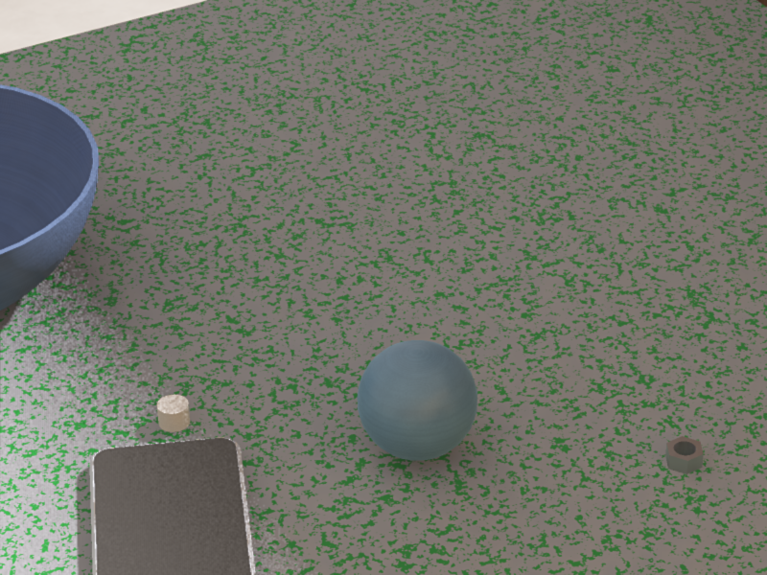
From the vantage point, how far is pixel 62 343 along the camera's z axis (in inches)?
43.54

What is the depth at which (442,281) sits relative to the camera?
1.146m

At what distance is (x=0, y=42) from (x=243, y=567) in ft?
7.269

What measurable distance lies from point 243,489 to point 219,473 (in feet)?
0.052

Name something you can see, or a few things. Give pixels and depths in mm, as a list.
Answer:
- ball (417, 400): 987 mm
- cap (173, 413): 1038 mm

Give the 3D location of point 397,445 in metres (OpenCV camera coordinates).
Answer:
(0.006, 0.073, 0.998)

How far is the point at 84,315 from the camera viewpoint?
112.6 cm

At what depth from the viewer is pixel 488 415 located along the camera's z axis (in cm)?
105.1

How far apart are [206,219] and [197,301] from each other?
0.079 meters

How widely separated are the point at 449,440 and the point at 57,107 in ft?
1.034

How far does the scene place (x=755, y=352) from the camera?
108.9 centimetres

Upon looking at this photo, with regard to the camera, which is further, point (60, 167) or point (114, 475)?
point (60, 167)

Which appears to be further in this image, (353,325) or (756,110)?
(756,110)

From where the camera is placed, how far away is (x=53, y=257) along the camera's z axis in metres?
1.087

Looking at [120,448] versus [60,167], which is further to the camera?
[60,167]

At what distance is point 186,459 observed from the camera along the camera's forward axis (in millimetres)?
1014

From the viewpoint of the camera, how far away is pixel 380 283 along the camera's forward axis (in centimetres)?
114.5

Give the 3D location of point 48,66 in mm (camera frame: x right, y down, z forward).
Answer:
(-209, -138, 1347)
